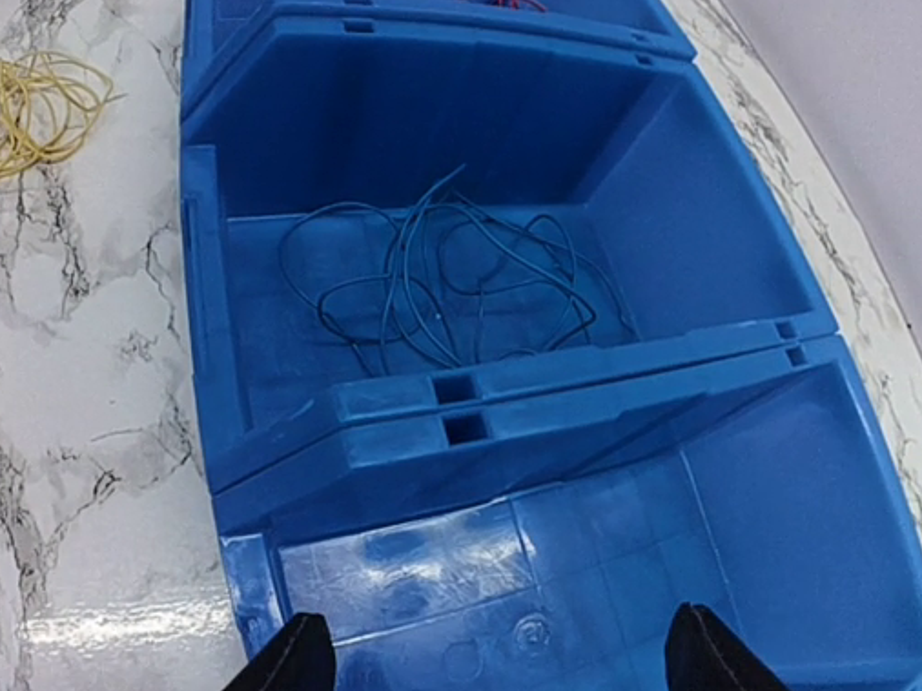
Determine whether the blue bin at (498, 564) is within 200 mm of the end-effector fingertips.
Yes

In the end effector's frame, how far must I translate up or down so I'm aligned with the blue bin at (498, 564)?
Down 112 mm

